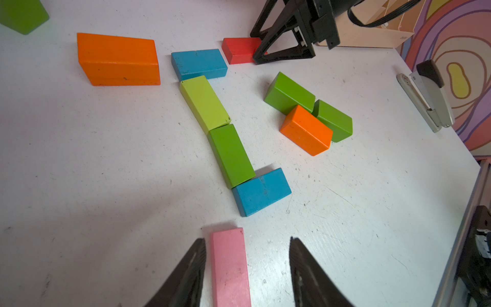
up or down, tool frame, gripper line to the long orange block at (118, 61), how far
[1] up by 9 centimetres [2] down by 9 centimetres
1
What distance is the pink block at (229, 261) from the camera at?
[1] 8 centimetres [2] 49 centimetres [3] 14 centimetres [4] 27 centimetres
3
From where this photo was taken, how far away is the long orange block at (118, 61)?
[1] 15 centimetres [2] 29 centimetres [3] 8 centimetres
1
How far are the pincers' tips from the red block at (239, 49)?
[1] 22 centimetres [2] 15 centimetres
1
